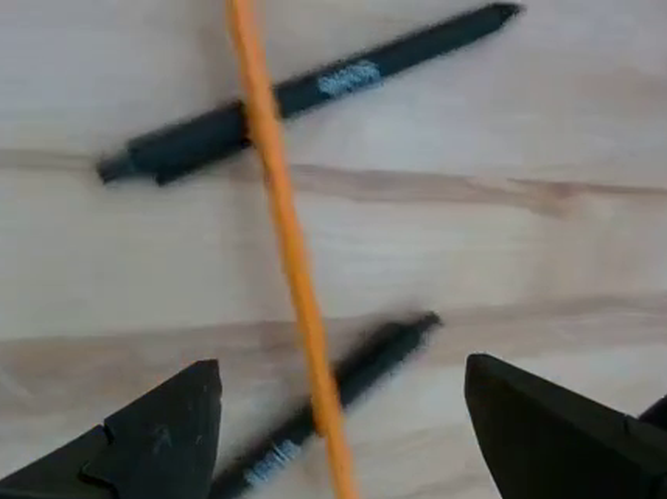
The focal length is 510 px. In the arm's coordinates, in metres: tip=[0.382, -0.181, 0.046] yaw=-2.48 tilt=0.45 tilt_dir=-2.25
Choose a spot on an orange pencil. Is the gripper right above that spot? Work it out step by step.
Orange pencil: pixel (288, 257)
Spot straight below the gripper: (262, 313)
Offset right in the picture ≈ 0.004 m
Offset up in the picture ≈ 0.020 m
Picture right, in the arm's axes = (cos(yaw), sin(yaw)) = (cos(-2.48), sin(-2.48)) = (-0.789, -0.614)
Picture up, in the arm's axes = (-sin(yaw), cos(yaw)) = (0.614, -0.789)
Move = offset right · picture right + offset up · picture up = 0.004 · (-0.789, -0.614) + 0.020 · (0.614, -0.789) = (0.009, -0.018) m
Goal = tip + move = (0.382, -0.181) + (0.009, -0.018) = (0.391, -0.199) m
Distance to move = √(0.009² + (-0.018)²) = 0.02012 m
Lined up (within 0.02 m)? 0.02012 ≥ 0.02, so no
